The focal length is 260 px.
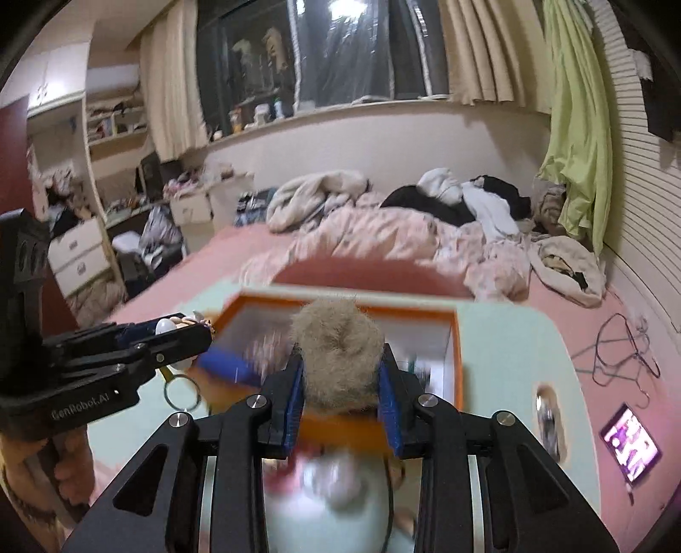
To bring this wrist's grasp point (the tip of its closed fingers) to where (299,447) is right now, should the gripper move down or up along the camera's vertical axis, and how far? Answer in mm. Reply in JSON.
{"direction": "down", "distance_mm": 104}

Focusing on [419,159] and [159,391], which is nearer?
[159,391]

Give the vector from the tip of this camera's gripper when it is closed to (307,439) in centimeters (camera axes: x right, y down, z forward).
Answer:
(-2.7, 9.1, 6.0)

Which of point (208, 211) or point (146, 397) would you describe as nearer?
point (146, 397)

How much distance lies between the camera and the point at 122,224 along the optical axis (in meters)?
1.399

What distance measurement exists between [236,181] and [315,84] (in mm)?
762

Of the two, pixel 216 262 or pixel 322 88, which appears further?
pixel 322 88

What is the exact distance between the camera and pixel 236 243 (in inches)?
47.31

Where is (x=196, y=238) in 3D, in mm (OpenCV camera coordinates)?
(-895, -294, 1459)

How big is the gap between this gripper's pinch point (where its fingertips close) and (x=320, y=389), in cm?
3.5

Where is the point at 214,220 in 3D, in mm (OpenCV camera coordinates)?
(-714, -370, 1349)

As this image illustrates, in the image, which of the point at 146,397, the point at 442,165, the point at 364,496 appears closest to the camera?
the point at 364,496

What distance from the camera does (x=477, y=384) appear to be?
22.6 cm

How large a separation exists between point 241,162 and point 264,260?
1182 mm

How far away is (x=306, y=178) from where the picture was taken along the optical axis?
1.217 meters

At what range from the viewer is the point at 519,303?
1.821 ft

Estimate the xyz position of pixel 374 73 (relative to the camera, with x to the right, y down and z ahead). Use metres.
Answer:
(0.185, -1.118, 1.036)

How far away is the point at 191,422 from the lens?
62mm

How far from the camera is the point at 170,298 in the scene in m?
0.784

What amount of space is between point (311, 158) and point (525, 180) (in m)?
1.174

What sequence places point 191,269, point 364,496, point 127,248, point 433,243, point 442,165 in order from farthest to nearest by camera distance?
point 127,248
point 442,165
point 191,269
point 433,243
point 364,496

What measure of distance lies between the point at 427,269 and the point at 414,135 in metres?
1.028

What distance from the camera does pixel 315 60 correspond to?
43.22 inches

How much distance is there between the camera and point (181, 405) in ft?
0.773

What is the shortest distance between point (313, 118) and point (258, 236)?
2.433 feet

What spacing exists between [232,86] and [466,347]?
209.0cm

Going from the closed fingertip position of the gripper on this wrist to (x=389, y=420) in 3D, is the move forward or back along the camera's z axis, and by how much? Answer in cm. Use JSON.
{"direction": "back", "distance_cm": 5.1}
